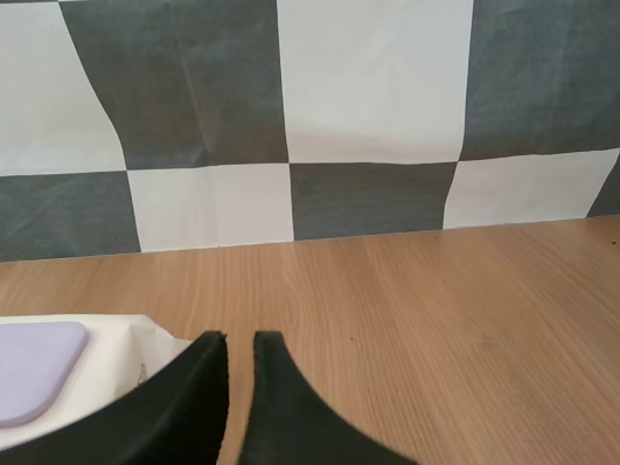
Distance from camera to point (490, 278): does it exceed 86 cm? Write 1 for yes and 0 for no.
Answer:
0
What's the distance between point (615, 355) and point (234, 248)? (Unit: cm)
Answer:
33.0 cm
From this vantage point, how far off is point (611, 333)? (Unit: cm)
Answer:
34.1 cm
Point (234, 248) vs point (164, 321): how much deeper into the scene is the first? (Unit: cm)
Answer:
10.0 cm
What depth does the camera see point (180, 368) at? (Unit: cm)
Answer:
9.1 cm
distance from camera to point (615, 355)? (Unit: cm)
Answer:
32.1 cm
